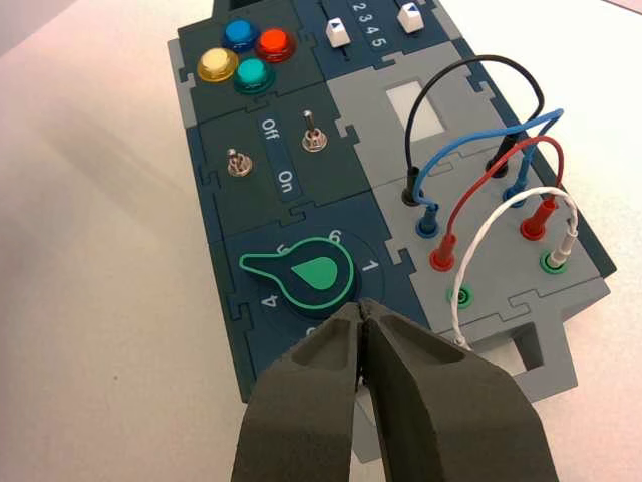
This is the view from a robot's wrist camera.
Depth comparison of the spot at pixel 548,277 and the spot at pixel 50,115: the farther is the spot at pixel 50,115.
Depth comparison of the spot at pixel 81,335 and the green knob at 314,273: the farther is the spot at pixel 81,335.
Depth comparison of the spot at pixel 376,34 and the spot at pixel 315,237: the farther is the spot at pixel 376,34.
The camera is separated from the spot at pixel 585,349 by 0.288 meters.
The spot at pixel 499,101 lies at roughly 0.283 meters from the camera.
